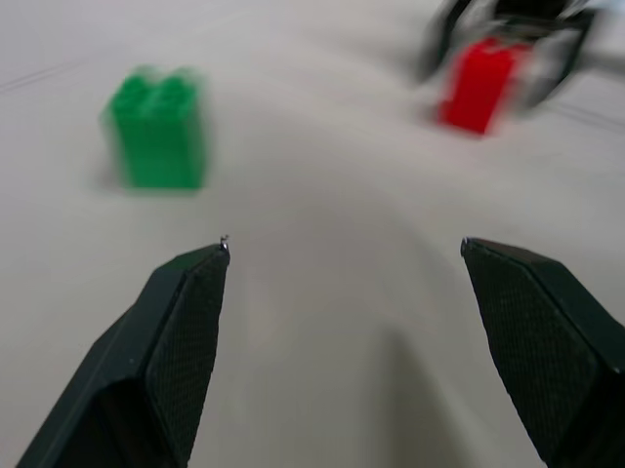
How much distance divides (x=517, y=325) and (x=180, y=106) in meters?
0.137

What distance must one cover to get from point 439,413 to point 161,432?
0.079 meters

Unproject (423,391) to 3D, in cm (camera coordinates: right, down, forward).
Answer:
(3.2, 4.6, 11.2)

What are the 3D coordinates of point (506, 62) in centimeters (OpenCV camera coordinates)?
(9.8, -8.8, 19.3)

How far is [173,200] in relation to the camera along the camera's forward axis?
0.566ft

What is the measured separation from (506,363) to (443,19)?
0.823ft

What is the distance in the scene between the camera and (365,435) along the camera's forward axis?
103 millimetres

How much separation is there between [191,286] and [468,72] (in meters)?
0.190

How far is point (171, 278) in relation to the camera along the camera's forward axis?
0.240ft

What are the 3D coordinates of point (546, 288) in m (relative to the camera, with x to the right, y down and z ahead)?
(0.042, 0.009, 0.068)

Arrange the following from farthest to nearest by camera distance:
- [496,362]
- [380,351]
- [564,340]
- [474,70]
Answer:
[474,70], [380,351], [496,362], [564,340]

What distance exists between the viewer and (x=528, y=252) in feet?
0.273

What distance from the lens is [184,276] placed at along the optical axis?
74mm

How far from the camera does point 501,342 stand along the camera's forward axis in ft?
0.266

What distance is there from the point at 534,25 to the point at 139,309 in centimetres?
28.1

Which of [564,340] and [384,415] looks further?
[384,415]

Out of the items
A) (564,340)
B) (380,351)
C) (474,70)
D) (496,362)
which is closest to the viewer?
(564,340)

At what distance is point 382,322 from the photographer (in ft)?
0.419

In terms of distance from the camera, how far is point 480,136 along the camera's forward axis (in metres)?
0.220

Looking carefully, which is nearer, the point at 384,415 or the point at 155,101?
the point at 384,415

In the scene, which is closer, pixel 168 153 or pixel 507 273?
pixel 507 273

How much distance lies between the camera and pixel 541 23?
0.771ft
